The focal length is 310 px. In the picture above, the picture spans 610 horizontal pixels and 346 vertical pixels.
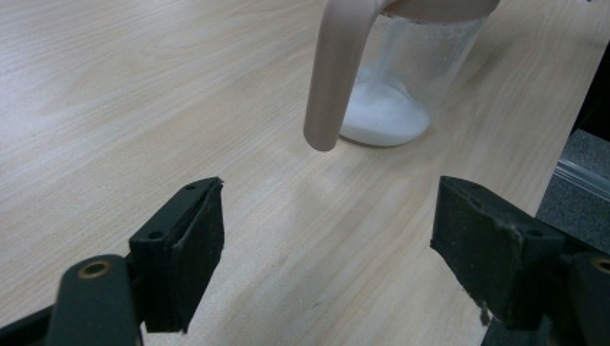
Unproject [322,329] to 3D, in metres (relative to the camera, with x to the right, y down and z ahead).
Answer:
(0.008, 0.061, 0.121)

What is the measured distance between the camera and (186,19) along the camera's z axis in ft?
0.83

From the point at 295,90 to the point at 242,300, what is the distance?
13.8 centimetres

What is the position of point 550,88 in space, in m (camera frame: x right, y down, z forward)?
(0.192, -0.065, 0.241)

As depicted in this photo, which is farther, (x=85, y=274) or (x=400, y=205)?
(x=400, y=205)

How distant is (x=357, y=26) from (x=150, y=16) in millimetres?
218

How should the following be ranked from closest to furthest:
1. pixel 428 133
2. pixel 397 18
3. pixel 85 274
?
pixel 85 274, pixel 397 18, pixel 428 133

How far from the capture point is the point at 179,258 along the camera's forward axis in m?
0.07

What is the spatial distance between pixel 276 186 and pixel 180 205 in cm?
8.4

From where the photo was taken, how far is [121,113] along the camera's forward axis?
0.18m

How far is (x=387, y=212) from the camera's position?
0.515 ft

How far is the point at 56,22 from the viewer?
0.762ft

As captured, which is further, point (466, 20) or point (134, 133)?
point (134, 133)

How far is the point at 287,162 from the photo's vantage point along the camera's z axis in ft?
0.56

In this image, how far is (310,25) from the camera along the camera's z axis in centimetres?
26.7

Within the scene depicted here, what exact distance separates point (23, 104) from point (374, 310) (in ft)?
0.72

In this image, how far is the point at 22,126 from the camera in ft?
0.55

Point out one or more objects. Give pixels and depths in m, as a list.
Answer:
- beige strap [331, 74]: 0.118 m
- jar [403, 80]: 0.146 m
